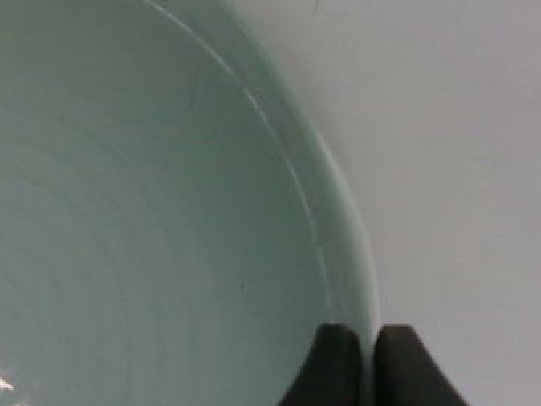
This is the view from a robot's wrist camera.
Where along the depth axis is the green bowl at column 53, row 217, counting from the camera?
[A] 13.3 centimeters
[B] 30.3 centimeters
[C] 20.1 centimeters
C
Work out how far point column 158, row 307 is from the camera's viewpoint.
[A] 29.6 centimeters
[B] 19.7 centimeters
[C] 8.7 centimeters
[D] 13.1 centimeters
B
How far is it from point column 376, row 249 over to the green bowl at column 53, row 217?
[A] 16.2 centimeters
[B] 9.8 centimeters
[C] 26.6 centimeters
B
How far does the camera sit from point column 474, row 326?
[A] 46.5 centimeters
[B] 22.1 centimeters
B
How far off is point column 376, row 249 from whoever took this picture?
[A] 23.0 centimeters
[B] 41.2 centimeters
A
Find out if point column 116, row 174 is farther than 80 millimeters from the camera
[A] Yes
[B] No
A
